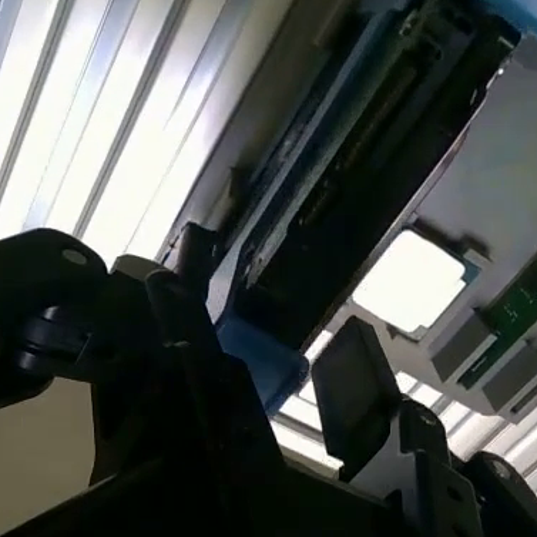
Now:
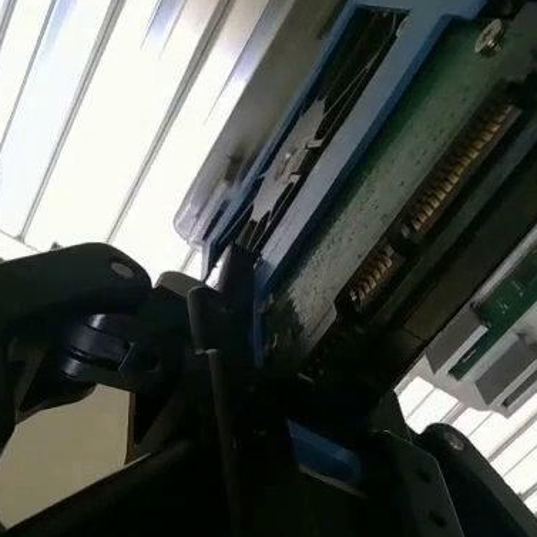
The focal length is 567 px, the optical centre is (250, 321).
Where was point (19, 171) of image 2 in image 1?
out of view
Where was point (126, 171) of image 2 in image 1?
[90, 166]
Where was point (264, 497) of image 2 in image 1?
on the gripper
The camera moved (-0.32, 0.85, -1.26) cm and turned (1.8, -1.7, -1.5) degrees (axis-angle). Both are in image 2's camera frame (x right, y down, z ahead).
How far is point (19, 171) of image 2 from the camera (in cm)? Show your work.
Match in image 1: out of view, so can't triangulate
Estimated depth ≈ 28.3 cm
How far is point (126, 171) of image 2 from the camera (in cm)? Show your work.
Match in image 1: (90, 166)
Lens distortion: small
Without the rotation = (90, 166) rotated by (-1.8, 1.7, 1.5) degrees = (113, 182)
Disparity in x = 113 − 126 = -13 px
Pixels from centre = 113 − 250 = -137 px
Depth = (focal length × move right − pixels from centre × move ahead) ÷ disparity = (567 × (-0.32) − (-137) × (-1.26)) ÷ (-13) = (-181.44 − 172.62) ÷ (-13) = -354.06 ÷ (-13) = 27.2 cm
